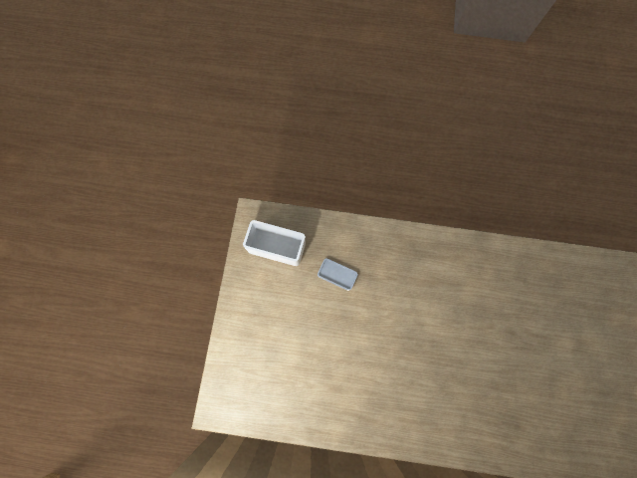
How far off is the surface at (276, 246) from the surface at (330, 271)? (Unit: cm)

approximately 16.4 centimeters

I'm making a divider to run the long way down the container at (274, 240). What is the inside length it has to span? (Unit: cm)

approximately 13.5 centimeters

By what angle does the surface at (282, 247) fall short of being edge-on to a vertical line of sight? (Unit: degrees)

approximately 90 deg

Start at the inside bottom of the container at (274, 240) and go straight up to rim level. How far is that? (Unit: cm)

approximately 6.7 centimeters

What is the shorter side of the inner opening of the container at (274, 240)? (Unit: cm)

approximately 6.4 centimeters

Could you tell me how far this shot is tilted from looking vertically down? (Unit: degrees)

approximately 14 deg

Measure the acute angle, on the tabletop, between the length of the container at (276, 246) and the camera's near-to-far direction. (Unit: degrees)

approximately 78 deg

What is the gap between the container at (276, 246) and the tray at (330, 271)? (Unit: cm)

approximately 5.6 centimeters

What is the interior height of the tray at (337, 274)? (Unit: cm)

approximately 0.8 centimeters

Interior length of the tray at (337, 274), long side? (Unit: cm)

approximately 9.3 centimeters

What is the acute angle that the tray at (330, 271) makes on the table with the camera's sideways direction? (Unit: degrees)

approximately 25 deg

